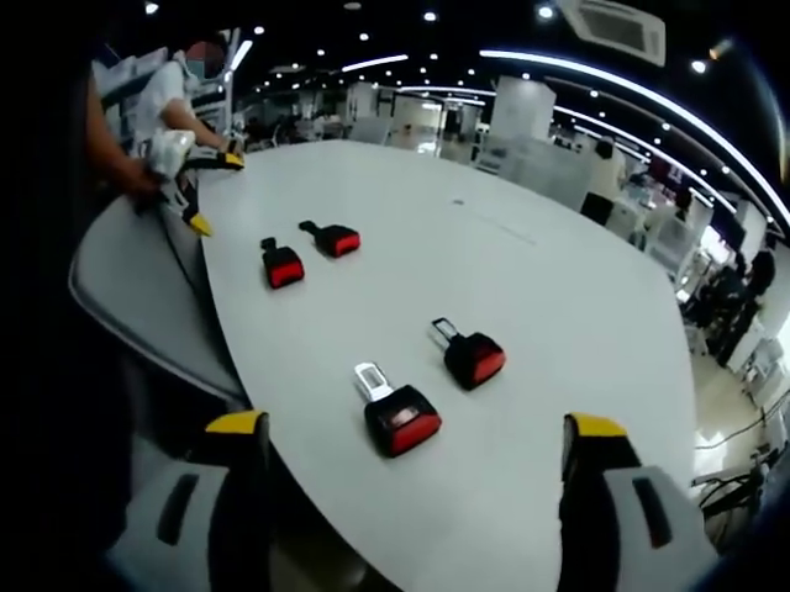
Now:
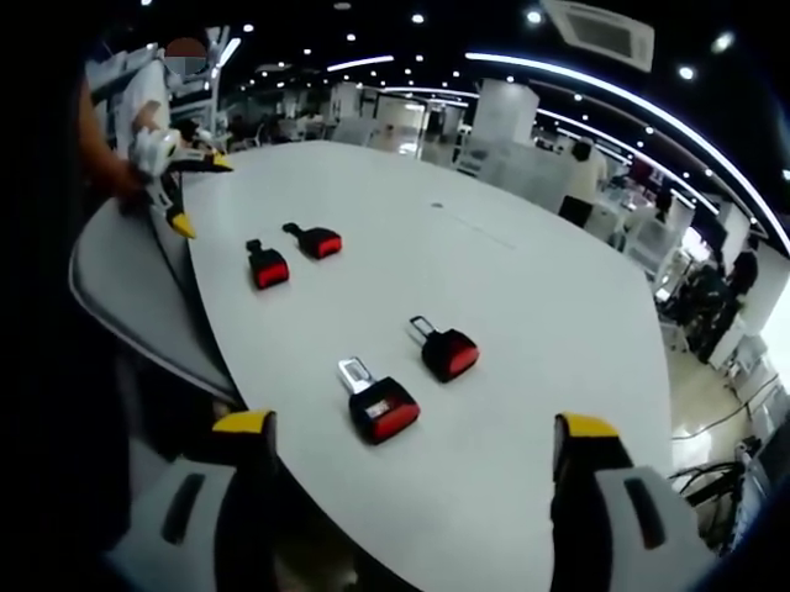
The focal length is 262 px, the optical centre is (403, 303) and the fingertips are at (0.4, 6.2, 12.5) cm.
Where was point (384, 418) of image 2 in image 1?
[402, 429]
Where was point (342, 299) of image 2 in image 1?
[360, 299]
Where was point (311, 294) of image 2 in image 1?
[328, 293]
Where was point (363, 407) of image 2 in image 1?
[380, 417]
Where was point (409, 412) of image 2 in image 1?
[429, 423]
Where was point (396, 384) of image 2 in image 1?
[416, 392]
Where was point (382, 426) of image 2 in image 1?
[400, 437]
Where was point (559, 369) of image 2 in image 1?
[584, 374]
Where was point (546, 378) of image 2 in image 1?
[571, 384]
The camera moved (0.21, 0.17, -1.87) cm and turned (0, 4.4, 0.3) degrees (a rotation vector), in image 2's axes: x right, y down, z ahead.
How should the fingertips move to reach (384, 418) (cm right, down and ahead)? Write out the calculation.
Match in image 1: (402, 429)
Lens distortion: too large to triangulate
Depth by eye ≈ 19.9 cm
Right of the camera ≈ -1.6 cm
Down from the camera ≈ 9.4 cm
Offset = (right, down, depth) − fingertips = (-1.6, 9.4, 19.9) − (0.4, 6.2, 12.5) = (-2.0, 3.2, 7.4) cm
Is that point where the fingertips would close? no
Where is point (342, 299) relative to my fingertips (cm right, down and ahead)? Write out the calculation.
Match in image 1: (360, 299)
Lens distortion: small
Without the rotation = (360, 299) rotated by (0, -4.4, -0.3) degrees = (339, 299)
Disparity in x = 339 − 342 = -3 px, too small to triangulate
Depth by eye ≈ 33.5 cm
Right of the camera ≈ -8.0 cm
Down from the camera ≈ -0.5 cm
Offset = (right, down, depth) − fingertips = (-8.0, -0.5, 33.5) − (0.4, 6.2, 12.5) = (-8.4, -6.7, 21.0) cm
Is that point where the fingertips would close? no
